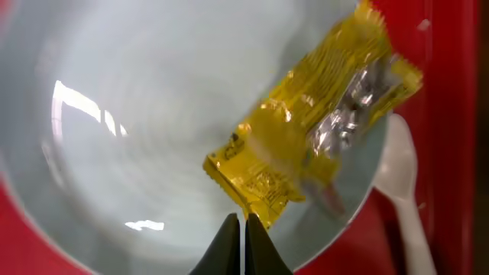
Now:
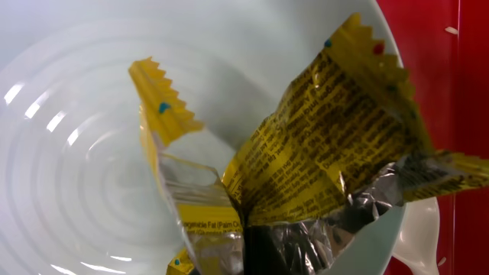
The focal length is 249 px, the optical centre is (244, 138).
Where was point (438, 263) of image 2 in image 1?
[419, 206]
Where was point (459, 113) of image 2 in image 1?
[434, 87]
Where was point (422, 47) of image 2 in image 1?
[404, 37]
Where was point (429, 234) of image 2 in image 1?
[409, 175]
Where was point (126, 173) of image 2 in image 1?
[197, 113]
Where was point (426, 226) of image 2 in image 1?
[407, 169]
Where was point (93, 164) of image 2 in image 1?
[177, 105]
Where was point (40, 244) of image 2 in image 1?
[139, 157]
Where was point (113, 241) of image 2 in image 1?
[184, 161]
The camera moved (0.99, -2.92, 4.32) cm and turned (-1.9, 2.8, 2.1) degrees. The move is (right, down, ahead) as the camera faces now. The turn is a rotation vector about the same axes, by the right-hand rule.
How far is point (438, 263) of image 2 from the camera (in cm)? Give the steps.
Match in image 1: (419, 206)
Lens distortion: small
Corrected for the turn = (419, 206) rotated by (1.9, -2.8, -2.1) degrees = (402, 189)
Parallax in y = 189 - 263 = -74 px
Pixels from centre = 189 - 138 = 51 px
Depth = (focal length · move down - pixels from centre · move ahead) / parallax = (249 · (-2.92) - 51 · 4.32) / (-74) = (-727.08 - 220.32) / (-74) = -947.4 / (-74) = 12.8 cm
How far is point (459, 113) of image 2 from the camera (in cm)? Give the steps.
Match in image 1: (434, 87)
Lens distortion: small
Corrected for the turn = (434, 87) rotated by (1.9, -2.8, -2.1) degrees = (415, 74)
Parallax in x = 415 - 459 = -44 px
Pixels from centre = 415 - 244 = 171 px
Depth = (focal length · move right - pixels from centre · move ahead) / parallax = (249 · 0.99 - 171 · 4.32) / (-44) = (246.51 - 738.72) / (-44) = -492.21 / (-44) = 11.2 cm
